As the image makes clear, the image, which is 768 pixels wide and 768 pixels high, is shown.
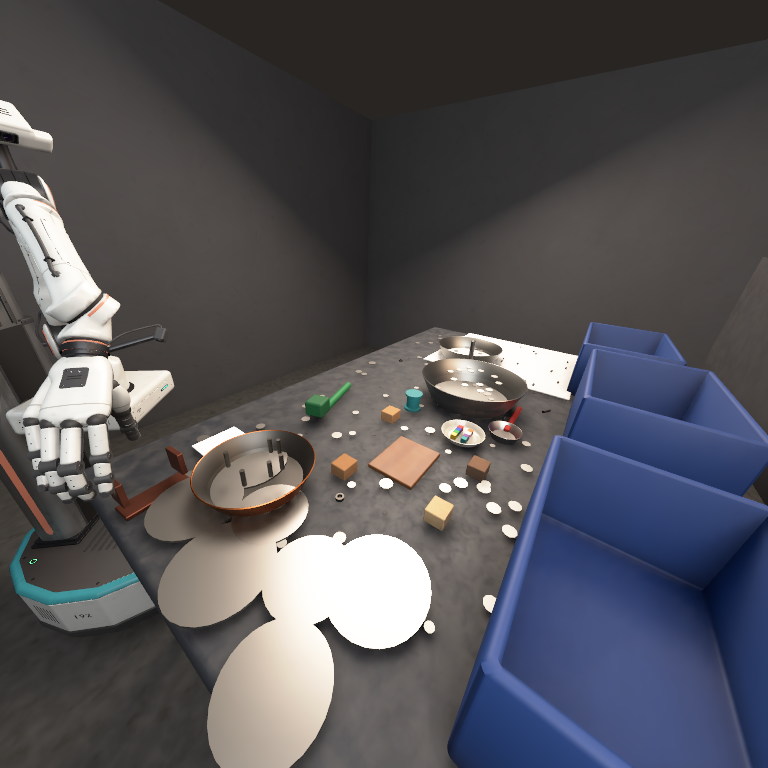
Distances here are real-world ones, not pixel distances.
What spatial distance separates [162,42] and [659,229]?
10.658 ft

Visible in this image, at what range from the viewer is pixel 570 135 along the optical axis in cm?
213.6

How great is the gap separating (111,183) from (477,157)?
2.60m

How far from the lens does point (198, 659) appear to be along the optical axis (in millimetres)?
405

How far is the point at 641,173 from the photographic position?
6.548 ft

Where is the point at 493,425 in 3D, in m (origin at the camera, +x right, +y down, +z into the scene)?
(0.350, 0.133, 0.939)

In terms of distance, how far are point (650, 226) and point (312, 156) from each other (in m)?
2.66

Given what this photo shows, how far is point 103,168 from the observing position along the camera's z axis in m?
1.57

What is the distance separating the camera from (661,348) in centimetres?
128.3

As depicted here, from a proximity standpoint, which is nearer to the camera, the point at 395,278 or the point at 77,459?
the point at 77,459

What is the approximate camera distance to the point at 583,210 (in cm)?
222.9

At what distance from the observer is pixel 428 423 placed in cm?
96.3

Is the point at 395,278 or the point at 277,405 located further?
the point at 395,278

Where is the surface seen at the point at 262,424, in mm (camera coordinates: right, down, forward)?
(-370, 123, 893)

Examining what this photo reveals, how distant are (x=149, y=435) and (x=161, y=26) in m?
2.35

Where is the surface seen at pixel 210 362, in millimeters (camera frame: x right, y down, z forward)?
(-1375, -170, 2327)

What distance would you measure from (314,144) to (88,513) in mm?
2938

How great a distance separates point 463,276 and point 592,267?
1051 mm

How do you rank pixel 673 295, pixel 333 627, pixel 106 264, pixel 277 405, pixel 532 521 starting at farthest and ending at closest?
pixel 673 295 → pixel 106 264 → pixel 277 405 → pixel 333 627 → pixel 532 521

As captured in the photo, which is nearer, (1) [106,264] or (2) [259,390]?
(1) [106,264]

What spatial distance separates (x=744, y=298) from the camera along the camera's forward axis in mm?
1170

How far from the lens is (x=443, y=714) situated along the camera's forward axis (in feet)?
1.21

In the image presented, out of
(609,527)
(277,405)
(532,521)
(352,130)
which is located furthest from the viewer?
(352,130)
